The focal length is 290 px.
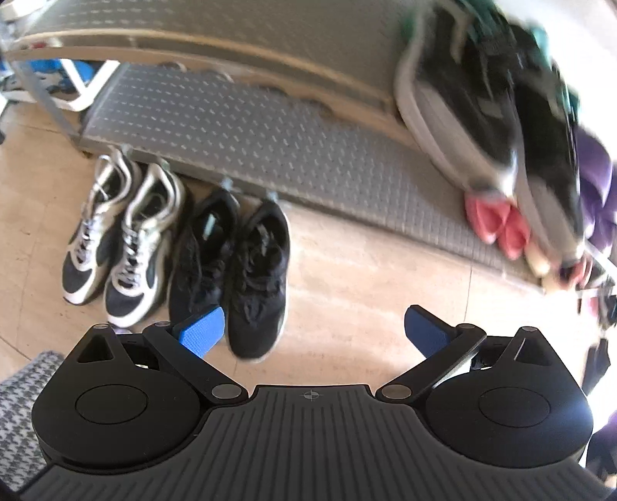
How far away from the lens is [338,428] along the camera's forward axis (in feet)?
0.162

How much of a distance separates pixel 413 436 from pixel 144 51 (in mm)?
273

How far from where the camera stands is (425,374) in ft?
0.223

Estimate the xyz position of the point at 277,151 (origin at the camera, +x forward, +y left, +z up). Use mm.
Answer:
(452, 61, 150)

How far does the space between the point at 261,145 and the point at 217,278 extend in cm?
22.5

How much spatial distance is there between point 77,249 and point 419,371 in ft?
1.572

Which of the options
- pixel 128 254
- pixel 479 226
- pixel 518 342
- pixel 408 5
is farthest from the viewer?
pixel 479 226

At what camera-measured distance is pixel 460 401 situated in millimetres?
54

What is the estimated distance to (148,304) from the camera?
1.212 ft

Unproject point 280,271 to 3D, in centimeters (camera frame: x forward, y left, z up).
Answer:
(39.2, 4.8, -3.9)

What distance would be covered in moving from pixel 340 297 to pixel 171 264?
286mm

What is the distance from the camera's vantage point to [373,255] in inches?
20.64

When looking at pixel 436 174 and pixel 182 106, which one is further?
pixel 436 174

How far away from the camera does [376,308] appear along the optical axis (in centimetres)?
50.8

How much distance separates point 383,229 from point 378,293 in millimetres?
118

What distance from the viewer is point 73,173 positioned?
0.395 meters

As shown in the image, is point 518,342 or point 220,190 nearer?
point 518,342

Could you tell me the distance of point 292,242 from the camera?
48.9cm

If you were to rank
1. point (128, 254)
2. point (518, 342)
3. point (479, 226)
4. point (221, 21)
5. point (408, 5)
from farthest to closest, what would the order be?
point (479, 226), point (128, 254), point (408, 5), point (221, 21), point (518, 342)

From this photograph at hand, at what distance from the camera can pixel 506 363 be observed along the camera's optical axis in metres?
0.064

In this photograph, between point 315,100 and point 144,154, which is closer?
point 315,100

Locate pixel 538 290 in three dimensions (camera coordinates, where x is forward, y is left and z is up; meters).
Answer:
(0.591, -0.599, -0.126)

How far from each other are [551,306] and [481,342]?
935 millimetres
